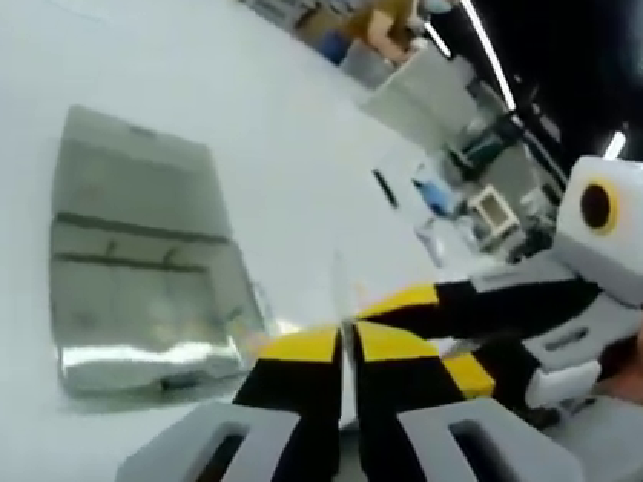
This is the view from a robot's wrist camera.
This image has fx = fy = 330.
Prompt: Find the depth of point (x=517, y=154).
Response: around 171.2 in

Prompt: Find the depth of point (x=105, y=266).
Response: around 8.7 in

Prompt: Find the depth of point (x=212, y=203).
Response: around 12.0 in

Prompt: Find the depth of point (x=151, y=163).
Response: around 11.2 in

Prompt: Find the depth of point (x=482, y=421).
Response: around 2.2 in

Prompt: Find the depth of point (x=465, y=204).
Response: around 47.8 in

